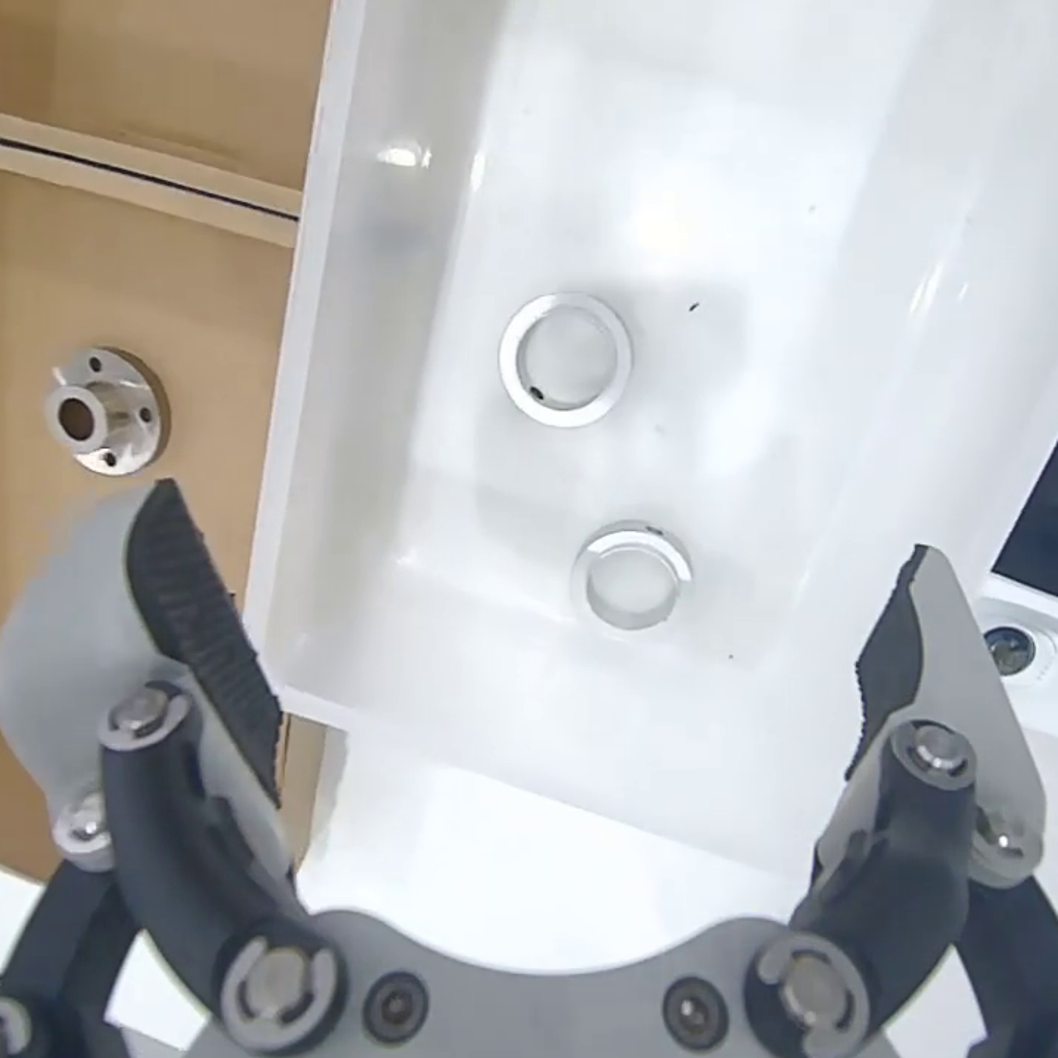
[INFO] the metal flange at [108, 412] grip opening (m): 0.057
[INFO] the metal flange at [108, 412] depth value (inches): 11.6
